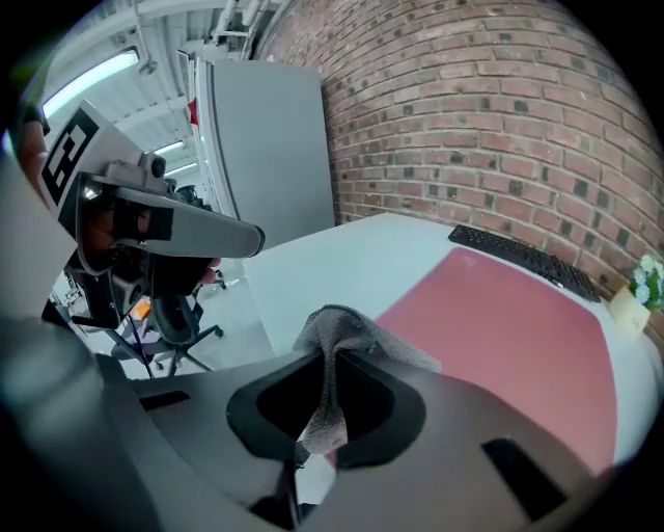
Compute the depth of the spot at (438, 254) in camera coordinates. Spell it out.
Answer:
thirty-one centimetres
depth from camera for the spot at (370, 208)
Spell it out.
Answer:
seventy-two centimetres
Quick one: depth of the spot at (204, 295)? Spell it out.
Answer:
one hundred forty-six centimetres
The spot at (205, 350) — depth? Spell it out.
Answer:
ninety centimetres
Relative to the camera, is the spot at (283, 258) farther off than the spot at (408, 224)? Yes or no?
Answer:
no
